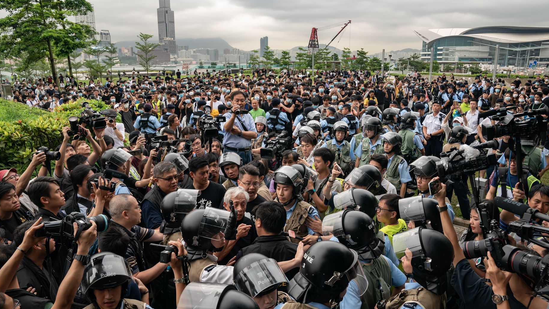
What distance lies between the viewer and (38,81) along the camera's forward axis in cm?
3839

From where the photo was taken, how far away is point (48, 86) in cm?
2765

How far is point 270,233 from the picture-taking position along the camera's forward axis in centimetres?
347

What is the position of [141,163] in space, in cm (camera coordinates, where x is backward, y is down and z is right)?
(-648, 15, -234)

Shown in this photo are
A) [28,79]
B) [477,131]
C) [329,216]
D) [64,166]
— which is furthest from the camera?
[28,79]

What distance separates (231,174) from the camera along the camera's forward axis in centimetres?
572

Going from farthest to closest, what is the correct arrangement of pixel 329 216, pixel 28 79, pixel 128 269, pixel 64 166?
pixel 28 79, pixel 64 166, pixel 329 216, pixel 128 269

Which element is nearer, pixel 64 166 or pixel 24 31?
pixel 64 166

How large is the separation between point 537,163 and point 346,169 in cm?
338

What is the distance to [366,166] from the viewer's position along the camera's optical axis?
199 inches

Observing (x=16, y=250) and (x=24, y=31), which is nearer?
(x=16, y=250)

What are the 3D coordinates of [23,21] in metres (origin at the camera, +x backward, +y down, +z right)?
(-26.36, -9.46, -17.88)

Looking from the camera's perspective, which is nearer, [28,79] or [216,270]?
[216,270]

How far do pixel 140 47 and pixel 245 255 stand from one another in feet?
184

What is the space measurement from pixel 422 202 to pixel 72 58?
6785cm

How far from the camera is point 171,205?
12.9 ft

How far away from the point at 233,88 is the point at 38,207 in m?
13.7

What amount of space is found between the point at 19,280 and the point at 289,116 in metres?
10.2

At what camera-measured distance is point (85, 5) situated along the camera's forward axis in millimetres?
28907

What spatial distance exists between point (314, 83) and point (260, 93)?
16.3m

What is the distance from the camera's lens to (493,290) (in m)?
2.60

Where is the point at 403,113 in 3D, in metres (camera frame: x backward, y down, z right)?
(-10.35, -1.17, 3.65)

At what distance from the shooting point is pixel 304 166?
5293 mm
